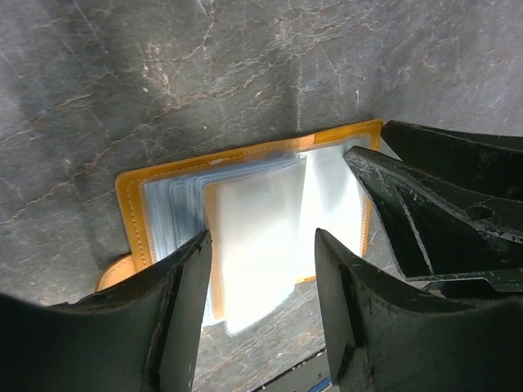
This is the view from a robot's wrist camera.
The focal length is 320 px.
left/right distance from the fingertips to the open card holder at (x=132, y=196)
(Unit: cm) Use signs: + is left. +5.6
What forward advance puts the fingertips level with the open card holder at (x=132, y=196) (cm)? 0.7
